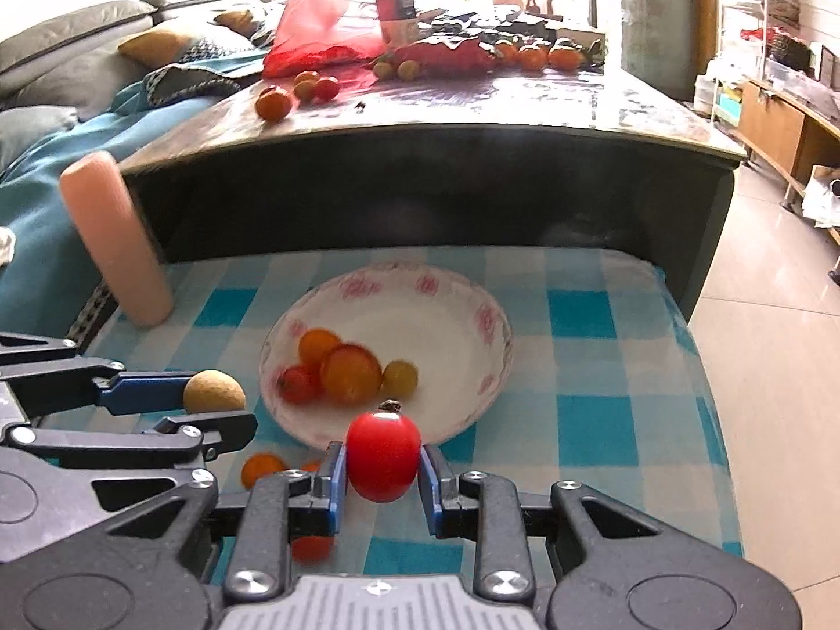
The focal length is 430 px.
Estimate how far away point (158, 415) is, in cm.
33.7
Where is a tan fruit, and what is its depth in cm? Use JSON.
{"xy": [209, 389], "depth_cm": 18.3}
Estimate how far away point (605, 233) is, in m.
0.357
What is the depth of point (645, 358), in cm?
29.1
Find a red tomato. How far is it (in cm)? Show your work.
Location: (383, 442)
Edges: (383, 404), (383, 501)
Size in pixels = 501 − 404 = 97 px
Real size ≈ 3.3 cm
Distance = focal length × real size / size in pixels = 430 × 3.3 / 97 = 14.6 cm
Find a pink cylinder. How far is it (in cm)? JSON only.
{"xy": [96, 195], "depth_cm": 30.6}
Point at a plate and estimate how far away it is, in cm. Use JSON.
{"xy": [419, 313], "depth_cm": 35.2}
